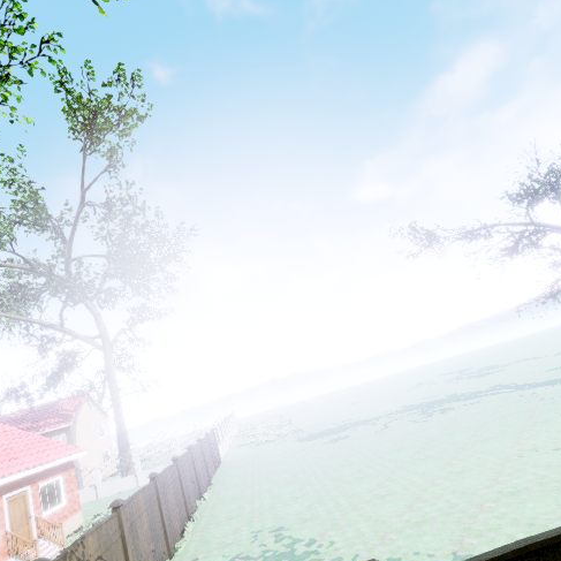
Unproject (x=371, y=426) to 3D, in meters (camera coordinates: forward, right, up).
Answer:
(24.18, 5.98, -9.86)

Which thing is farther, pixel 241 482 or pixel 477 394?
pixel 477 394

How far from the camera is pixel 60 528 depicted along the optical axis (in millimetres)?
14422

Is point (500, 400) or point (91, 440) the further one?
point (91, 440)

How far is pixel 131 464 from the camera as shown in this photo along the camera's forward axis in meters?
30.9

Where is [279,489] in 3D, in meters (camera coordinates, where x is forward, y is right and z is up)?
(15.14, -0.09, -9.02)

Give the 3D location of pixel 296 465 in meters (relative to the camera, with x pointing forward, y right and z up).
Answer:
(18.59, 0.80, -9.78)

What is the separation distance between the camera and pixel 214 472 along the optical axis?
2271 centimetres

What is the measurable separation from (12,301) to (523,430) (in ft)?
124

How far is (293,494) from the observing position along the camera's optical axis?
1382 cm

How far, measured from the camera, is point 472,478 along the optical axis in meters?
10.8

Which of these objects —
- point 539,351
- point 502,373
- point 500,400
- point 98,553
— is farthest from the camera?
point 539,351

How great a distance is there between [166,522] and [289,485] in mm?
5985

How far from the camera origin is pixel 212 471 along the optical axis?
2201 cm

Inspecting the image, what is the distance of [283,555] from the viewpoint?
8.89m

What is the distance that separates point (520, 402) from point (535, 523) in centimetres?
1397

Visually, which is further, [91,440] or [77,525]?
[91,440]

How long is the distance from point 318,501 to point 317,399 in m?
66.3

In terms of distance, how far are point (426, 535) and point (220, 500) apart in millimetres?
10584

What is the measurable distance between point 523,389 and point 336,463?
1390 cm

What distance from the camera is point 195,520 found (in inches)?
534

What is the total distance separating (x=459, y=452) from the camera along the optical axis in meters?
13.7

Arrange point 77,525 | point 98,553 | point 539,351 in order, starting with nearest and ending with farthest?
1. point 98,553
2. point 77,525
3. point 539,351
